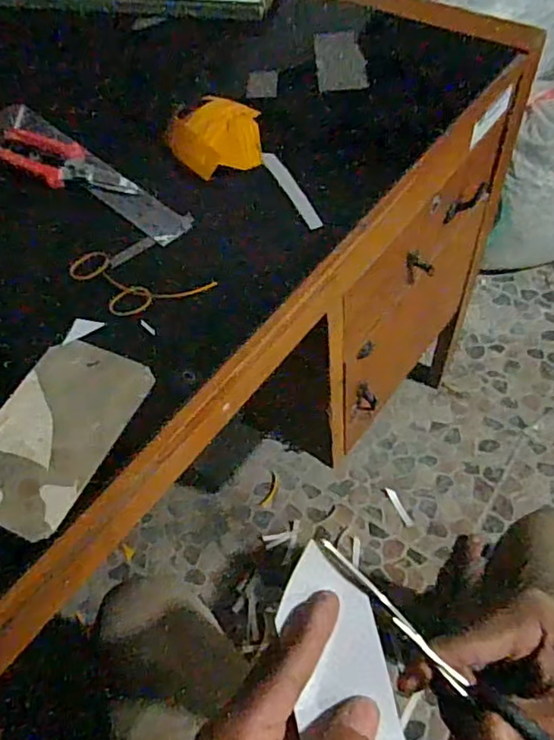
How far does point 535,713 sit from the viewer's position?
28.6 cm

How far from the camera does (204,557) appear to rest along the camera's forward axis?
1.127m

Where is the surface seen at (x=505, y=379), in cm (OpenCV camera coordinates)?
(50.4, 2.1, 127.3)

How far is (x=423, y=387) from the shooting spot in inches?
49.60

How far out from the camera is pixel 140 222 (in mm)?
549

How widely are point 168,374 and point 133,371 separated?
29mm

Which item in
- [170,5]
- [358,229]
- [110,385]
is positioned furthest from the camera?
[170,5]

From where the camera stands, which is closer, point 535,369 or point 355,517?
point 355,517

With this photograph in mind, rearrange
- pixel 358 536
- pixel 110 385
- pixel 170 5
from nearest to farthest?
pixel 110 385 → pixel 170 5 → pixel 358 536

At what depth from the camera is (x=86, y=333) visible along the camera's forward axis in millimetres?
480

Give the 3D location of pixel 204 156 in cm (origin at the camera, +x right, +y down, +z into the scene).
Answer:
(-7.2, -21.0, 57.1)

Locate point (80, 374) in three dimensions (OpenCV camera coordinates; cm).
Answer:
(-15.6, 0.4, 45.9)

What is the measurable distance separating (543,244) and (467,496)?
0.604 m

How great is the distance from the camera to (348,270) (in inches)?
22.20

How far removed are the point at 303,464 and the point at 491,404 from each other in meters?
0.425

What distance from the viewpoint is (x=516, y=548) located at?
61.6 centimetres

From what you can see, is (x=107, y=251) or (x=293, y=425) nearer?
(x=107, y=251)

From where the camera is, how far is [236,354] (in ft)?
1.530

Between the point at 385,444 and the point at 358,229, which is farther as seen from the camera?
the point at 385,444

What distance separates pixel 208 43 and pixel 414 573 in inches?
36.43

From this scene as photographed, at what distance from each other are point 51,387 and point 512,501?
0.959 metres

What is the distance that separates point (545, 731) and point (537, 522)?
14.70 inches

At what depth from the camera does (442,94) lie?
0.602 m
